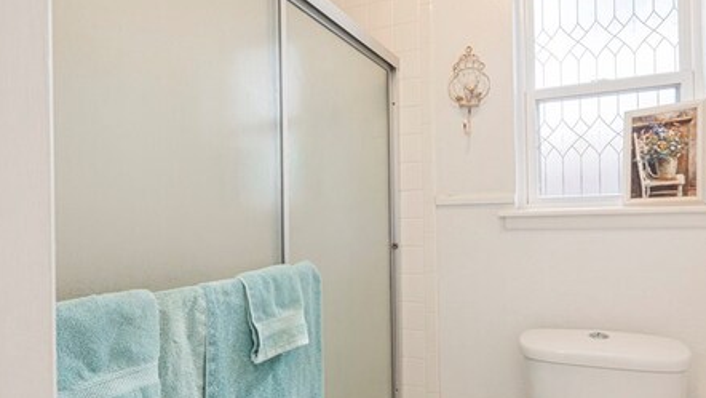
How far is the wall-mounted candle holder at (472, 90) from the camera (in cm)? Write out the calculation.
Opposite edges: (469, 46), (467, 134)
True size ≈ 31.3 cm
Size in pixels = √((469 − 467)² + (134 − 46)²) = 88 px
Focal length ≈ 430 px
Distance from the camera = focal length × true size ÷ size in pixels = 430 × 31.3 ÷ 88 = 152.9 cm
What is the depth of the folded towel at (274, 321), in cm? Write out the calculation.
Opposite edges: (268, 267), (281, 355)
True size ≈ 17.3 cm
Size in pixels = √((281 − 268)² + (355 − 267)²) = 89 px
Distance from the camera = focal length × true size ÷ size in pixels = 430 × 17.3 ÷ 89 = 83.6 cm
